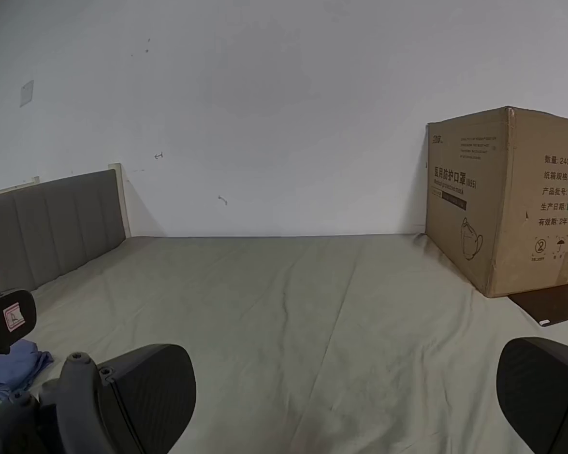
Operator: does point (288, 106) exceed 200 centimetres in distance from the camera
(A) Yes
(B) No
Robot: B
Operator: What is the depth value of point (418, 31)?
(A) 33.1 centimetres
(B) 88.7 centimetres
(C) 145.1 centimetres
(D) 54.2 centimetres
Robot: B
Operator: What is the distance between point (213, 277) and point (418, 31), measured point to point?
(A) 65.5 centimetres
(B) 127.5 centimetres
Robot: B
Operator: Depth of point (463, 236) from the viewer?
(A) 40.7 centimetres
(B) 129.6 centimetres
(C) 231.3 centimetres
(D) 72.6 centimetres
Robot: D
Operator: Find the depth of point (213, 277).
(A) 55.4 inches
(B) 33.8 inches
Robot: B
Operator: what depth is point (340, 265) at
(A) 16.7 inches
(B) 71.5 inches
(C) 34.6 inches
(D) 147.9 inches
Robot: C
